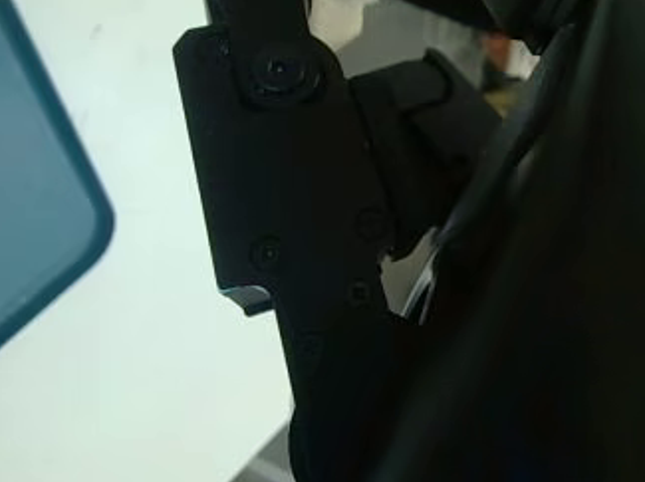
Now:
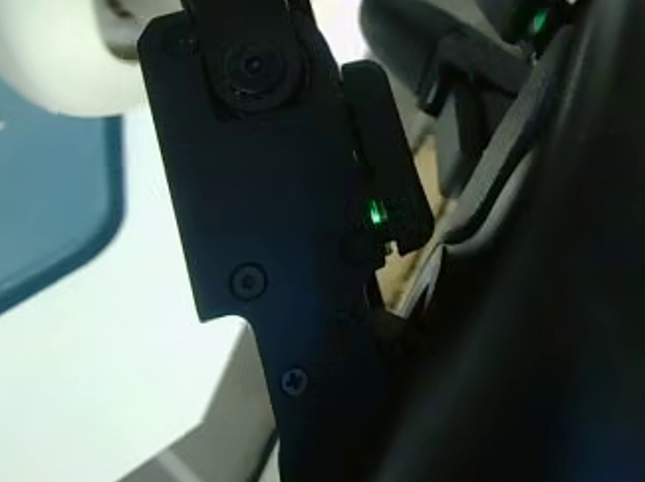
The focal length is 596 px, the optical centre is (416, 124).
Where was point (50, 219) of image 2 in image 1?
[41, 228]
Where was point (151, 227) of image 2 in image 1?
[149, 223]
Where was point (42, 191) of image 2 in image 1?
[22, 202]
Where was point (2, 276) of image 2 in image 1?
[16, 290]
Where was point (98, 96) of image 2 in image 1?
out of view
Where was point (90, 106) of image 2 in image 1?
out of view
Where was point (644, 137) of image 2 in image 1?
on the gripper
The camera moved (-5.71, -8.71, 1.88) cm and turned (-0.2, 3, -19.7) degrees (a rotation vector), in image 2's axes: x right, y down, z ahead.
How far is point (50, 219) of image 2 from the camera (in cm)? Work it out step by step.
Same point in image 1: (41, 228)
Lens distortion: small
Corrected for the turn = (41, 228) rotated by (0.2, -3, 19.7) degrees = (-17, 87)
Disparity in y = 87 − 219 = -132 px
Pixels from centre = 87 − 124 = -37 px
Depth = (focal length × move down − pixels from centre × move ahead) ÷ disparity = (596 × (-8.71) − (-37) × 1.88) ÷ (-132) = (-5191.16 − (-69.56)) ÷ (-132) = -5121.6 ÷ (-132) = 38.8 cm
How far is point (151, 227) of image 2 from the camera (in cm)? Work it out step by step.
Same point in image 1: (149, 223)
Lens distortion: small
Corrected for the turn = (149, 223) rotated by (0.2, -3, 19.7) degrees = (93, 120)
Disparity in y = 120 − 227 = -107 px
Pixels from centre = 120 − 124 = -4 px
Depth = (focal length × move down − pixels from centre × move ahead) ÷ disparity = (596 × (-8.71) − (-4) × 1.88) ÷ (-107) = (-5191.16 − (-7.52)) ÷ (-107) = -5183.64 ÷ (-107) = 48.4 cm
